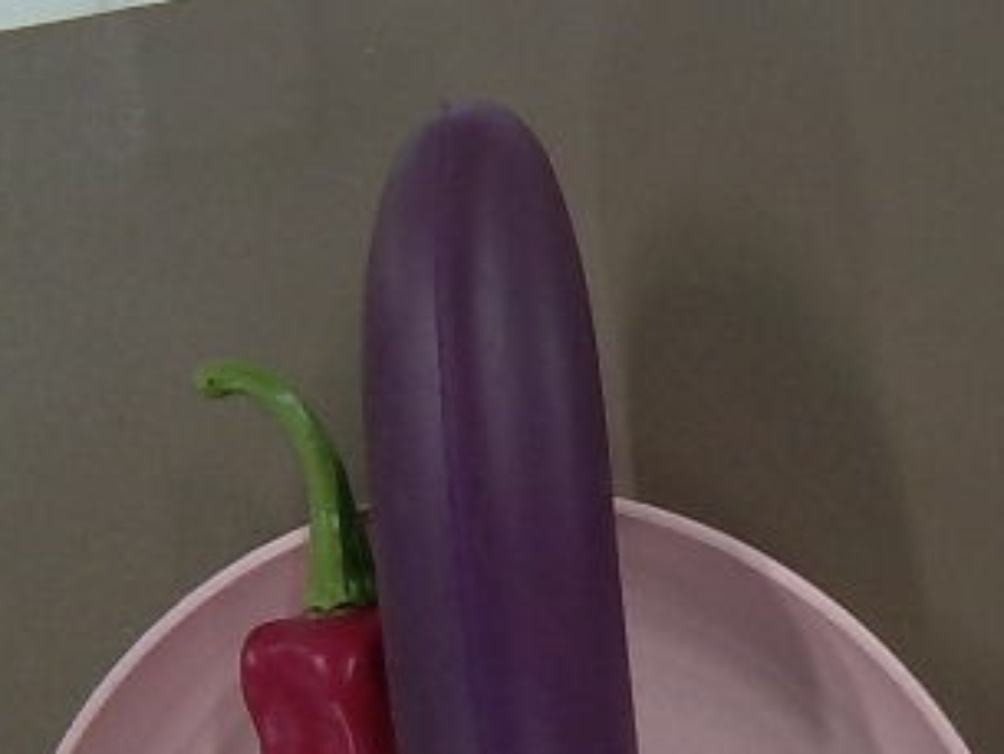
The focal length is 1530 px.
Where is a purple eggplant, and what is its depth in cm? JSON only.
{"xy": [482, 380], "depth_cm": 24.3}
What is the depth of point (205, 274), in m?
0.330
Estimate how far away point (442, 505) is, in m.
0.242
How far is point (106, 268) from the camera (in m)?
0.334
